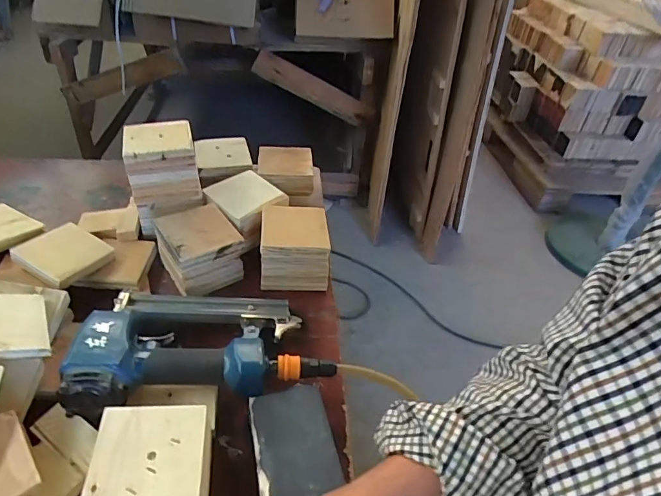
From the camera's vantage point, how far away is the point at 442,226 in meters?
1.720

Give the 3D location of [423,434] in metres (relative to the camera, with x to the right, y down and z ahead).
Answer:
(0.067, 0.137, 0.339)

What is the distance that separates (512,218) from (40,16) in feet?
5.739

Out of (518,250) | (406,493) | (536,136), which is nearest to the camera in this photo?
(406,493)

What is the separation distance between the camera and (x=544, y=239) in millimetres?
1829

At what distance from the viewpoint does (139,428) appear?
14.92 inches

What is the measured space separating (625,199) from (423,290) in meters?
0.820

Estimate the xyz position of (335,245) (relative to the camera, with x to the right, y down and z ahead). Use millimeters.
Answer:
(14, -8, 1621)

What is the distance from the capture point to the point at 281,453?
1.364ft

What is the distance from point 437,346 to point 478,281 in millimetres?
344

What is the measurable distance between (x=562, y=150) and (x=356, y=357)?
145.0 centimetres

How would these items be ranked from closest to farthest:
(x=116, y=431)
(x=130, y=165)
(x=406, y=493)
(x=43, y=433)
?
1. (x=406, y=493)
2. (x=116, y=431)
3. (x=43, y=433)
4. (x=130, y=165)

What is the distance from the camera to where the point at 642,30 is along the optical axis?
6.298 feet

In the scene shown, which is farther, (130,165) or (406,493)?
(130,165)

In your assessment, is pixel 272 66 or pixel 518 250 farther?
pixel 518 250

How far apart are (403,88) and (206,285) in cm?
132.3

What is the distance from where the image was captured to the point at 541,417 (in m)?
0.339

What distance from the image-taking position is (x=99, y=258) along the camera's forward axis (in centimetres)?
56.2

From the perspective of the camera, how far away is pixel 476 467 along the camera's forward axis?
320mm

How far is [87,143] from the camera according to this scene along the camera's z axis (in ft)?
5.068

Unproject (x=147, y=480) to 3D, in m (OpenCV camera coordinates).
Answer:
(-0.146, 0.186, 0.352)

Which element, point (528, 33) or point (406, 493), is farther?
point (528, 33)

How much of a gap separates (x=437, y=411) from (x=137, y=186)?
1.509ft
